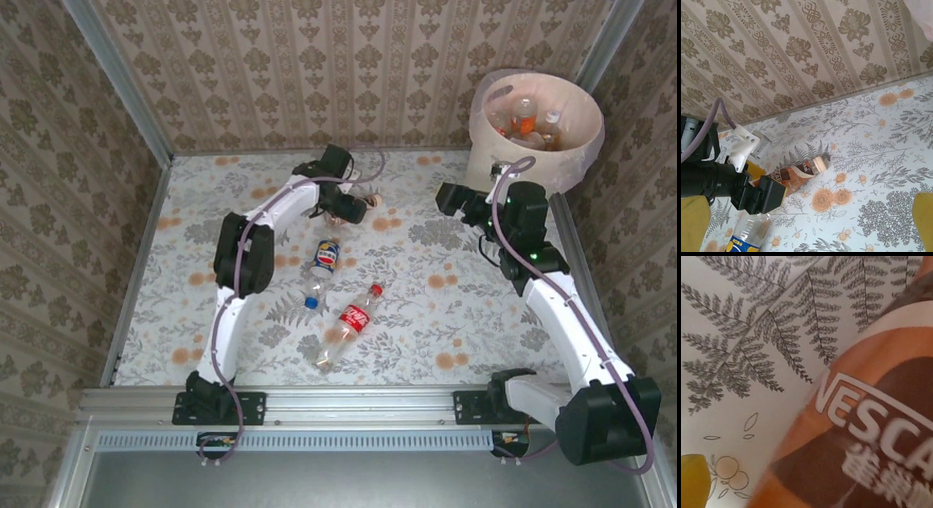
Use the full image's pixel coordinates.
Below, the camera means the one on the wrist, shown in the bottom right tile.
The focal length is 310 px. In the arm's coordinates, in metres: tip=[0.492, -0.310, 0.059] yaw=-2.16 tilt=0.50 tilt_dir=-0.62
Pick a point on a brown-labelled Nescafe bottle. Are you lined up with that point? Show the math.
Brown-labelled Nescafe bottle: at (915, 403)
Going straight down, the gripper lands at: (845, 467)
Offset right in the picture ≈ 0.017 m
Offset up in the picture ≈ 0.022 m
Picture right, in the arm's axes = (cos(yaw), sin(yaw)) = (cos(-2.16), sin(-2.16)) = (-0.556, -0.831)
Picture up, in the arm's axes = (-sin(yaw), cos(yaw)) = (0.831, -0.556)
Move = offset right · picture right + offset up · picture up = 0.017 · (-0.556, -0.831) + 0.022 · (0.831, -0.556) = (0.009, -0.026) m
Target = tip + move = (0.492, -0.310) + (0.009, -0.026) = (0.501, -0.336) m
Length of the move = √(0.009² + (-0.026)²) = 0.028 m
Lined up (within 0.02 m)? 0.028 ≥ 0.02, so no
